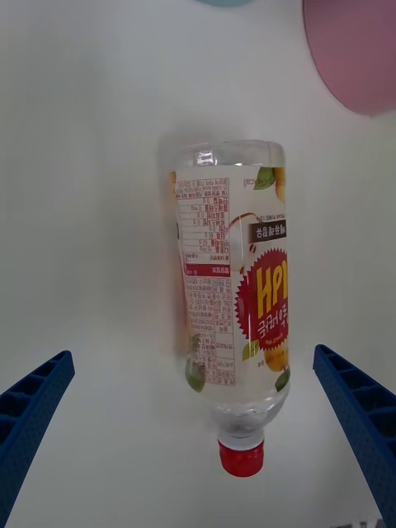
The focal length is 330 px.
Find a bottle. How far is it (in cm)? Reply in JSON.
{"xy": [234, 305], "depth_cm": 17.4}
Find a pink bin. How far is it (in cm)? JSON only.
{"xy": [355, 49], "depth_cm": 22.4}
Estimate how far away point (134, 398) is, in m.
0.220
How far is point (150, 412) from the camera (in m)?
0.226
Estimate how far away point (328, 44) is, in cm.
23.6
